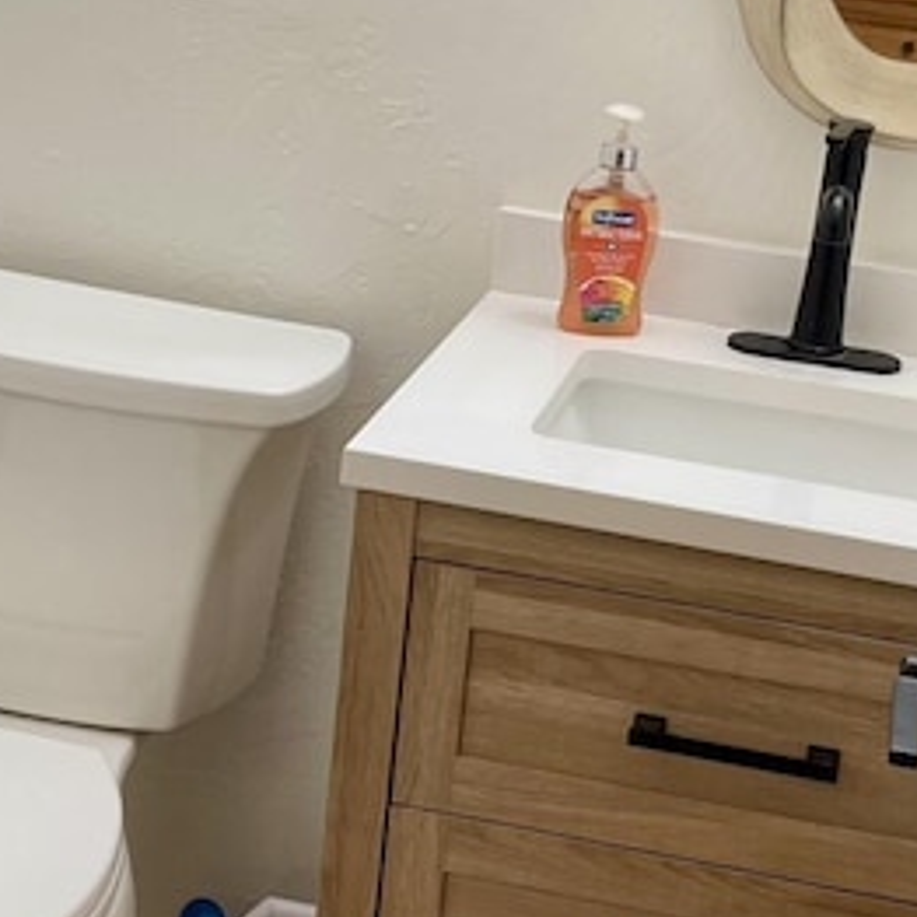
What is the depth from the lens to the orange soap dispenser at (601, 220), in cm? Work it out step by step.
Edge pixels: (620, 102), (599, 339)
True size across the view ≈ 20.5 cm
Size in pixels = √((620 - 599)² + (339 - 102)²) = 238 px
Focal length ≈ 2200 px
Distance = focal length × true size / size in pixels = 2200 × 20.5 / 238 = 189.5 cm
